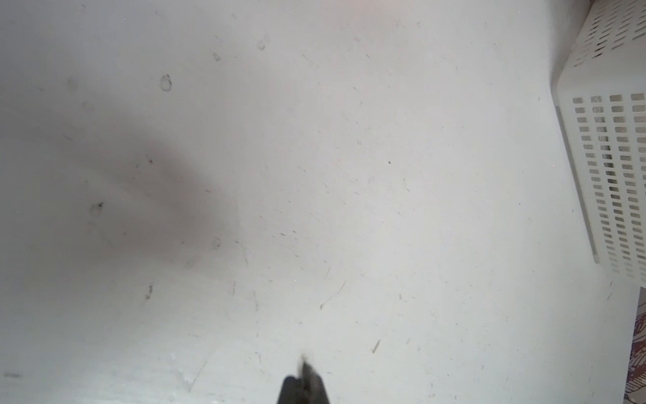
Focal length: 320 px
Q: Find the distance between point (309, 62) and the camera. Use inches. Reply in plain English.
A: Point (309, 62) sits 6.1 in from the camera.
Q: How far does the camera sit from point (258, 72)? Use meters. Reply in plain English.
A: The distance between the lens and point (258, 72) is 0.139 m.
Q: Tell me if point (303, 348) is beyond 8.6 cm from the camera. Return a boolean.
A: true
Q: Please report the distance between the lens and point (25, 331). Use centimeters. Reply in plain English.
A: Point (25, 331) is at a depth of 9.2 cm.
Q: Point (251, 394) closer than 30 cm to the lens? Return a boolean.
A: true
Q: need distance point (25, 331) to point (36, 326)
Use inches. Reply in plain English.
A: In the real scene, point (25, 331) and point (36, 326) are separated by 0.1 in, point to point.
